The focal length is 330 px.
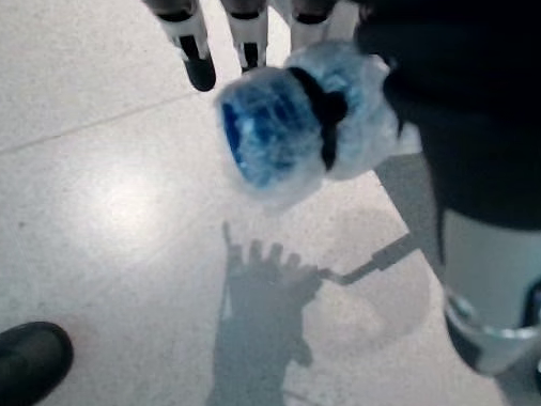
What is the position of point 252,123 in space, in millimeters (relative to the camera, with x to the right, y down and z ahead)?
(-5, -25, 104)

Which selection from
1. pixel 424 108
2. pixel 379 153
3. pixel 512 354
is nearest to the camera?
pixel 424 108

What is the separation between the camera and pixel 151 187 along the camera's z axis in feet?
1.314

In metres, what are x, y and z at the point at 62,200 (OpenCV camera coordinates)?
(-0.226, -0.003, 0.381)

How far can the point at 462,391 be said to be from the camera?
383mm

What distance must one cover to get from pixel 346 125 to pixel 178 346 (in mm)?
319

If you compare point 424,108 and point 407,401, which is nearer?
point 424,108

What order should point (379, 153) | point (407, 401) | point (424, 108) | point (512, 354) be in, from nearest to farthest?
point (424, 108)
point (512, 354)
point (379, 153)
point (407, 401)

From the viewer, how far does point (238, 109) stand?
0.344 ft

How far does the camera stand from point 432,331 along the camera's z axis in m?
0.398

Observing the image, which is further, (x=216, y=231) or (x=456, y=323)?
(x=216, y=231)

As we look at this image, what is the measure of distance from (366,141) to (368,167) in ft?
0.041

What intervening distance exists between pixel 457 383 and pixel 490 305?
39.8cm

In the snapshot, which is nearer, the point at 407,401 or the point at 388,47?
the point at 388,47

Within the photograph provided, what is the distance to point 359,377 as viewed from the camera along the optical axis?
36.9 centimetres

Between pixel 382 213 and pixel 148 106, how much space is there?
1.091 ft

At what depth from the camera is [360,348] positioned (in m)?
0.379

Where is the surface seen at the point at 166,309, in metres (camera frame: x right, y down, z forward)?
(-0.109, 0.112, 0.360)

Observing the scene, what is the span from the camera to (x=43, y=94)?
0.418 metres

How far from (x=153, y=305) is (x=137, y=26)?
0.369 meters

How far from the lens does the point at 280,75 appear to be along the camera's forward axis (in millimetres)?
112

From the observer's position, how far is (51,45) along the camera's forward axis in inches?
17.35

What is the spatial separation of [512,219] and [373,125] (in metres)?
0.059
